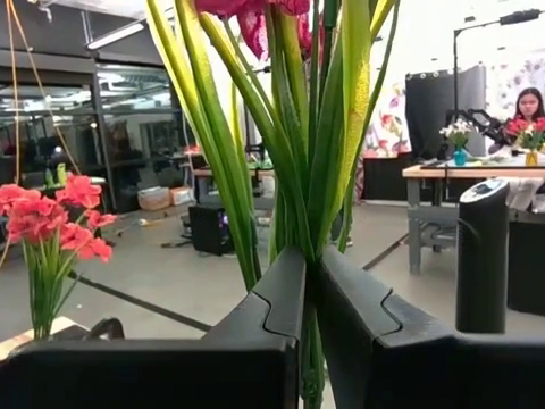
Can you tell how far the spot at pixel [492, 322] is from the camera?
Roughly 1.054 metres from the viewpoint.
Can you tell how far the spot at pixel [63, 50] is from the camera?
Roughly 4.462 metres from the viewpoint.
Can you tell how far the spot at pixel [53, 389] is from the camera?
Roughly 0.037 metres from the viewpoint.
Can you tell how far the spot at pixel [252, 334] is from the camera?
Roughly 0.059 metres from the viewpoint.
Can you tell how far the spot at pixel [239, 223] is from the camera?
Roughly 0.116 metres from the viewpoint.
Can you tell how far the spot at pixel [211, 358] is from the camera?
Roughly 0.035 metres from the viewpoint.
